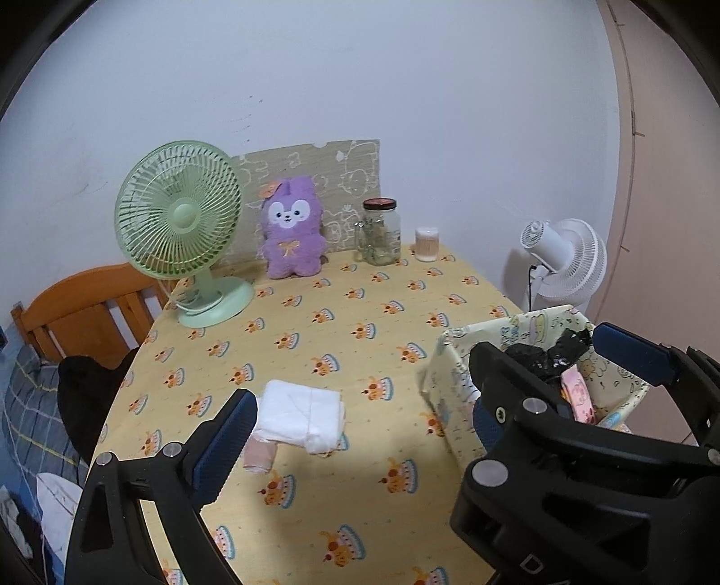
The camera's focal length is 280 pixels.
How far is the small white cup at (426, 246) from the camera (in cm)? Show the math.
Actual span: about 8.0 cm
Opposite edges: (426, 227), (426, 262)
Span in the image = 262 - 227 = 35 px
Distance from the camera = focal length * actual span / span in the image = 280 * 8.0 / 35 = 64.0 cm
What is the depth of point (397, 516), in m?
0.195
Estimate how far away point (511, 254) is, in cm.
81.4
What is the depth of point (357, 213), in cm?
65.1
